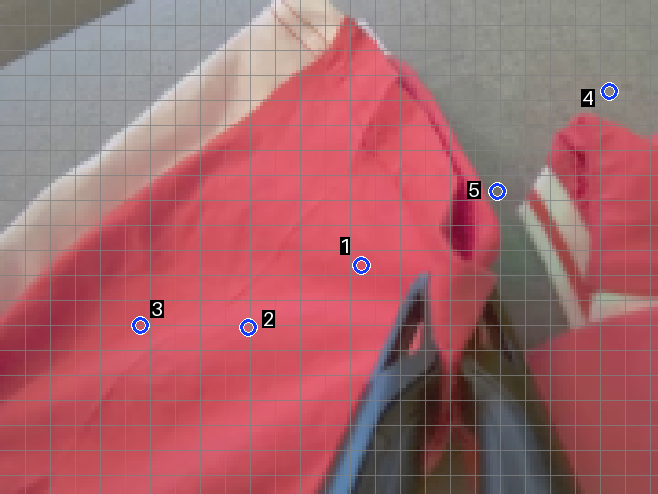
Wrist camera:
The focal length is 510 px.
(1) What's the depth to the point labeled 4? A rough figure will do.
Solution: 135 mm
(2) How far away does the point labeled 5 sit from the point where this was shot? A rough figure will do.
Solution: 141 mm
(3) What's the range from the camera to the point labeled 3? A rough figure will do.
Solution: 156 mm
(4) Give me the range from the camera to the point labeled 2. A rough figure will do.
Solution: 133 mm
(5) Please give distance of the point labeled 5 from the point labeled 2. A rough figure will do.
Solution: 76 mm
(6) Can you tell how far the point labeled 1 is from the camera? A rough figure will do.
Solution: 127 mm
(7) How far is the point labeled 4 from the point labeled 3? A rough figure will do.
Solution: 149 mm
